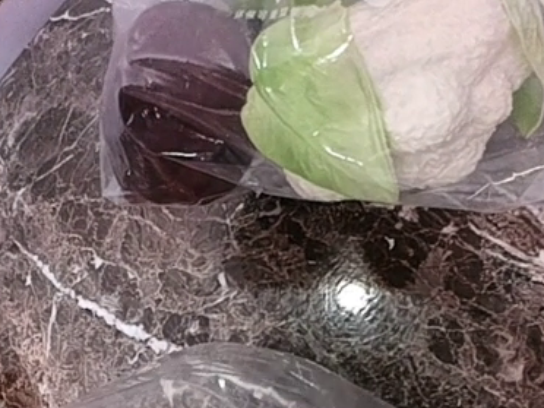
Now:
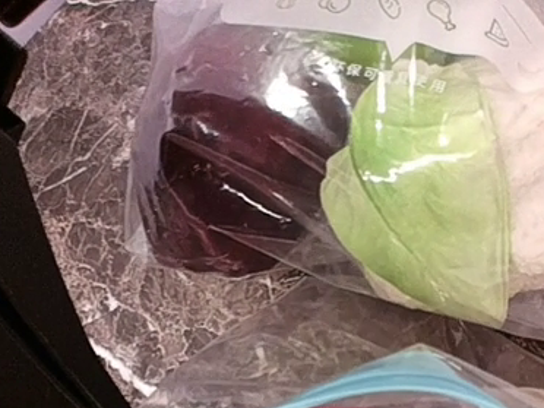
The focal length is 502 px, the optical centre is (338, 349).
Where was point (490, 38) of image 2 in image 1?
out of view
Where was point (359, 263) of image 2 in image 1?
[277, 167]
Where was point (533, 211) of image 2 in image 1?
[401, 88]
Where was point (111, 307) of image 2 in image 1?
[97, 266]
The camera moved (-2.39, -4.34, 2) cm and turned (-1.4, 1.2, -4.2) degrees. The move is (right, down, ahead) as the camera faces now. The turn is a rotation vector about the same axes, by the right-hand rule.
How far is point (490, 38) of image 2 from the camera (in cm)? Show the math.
Match in image 1: out of view, so can't triangulate
Depth by eye ≈ 9.7 cm
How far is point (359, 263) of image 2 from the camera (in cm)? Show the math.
Match in image 1: (277, 167)
Lens distortion: too large to triangulate
Depth by eye ≈ 13.3 cm
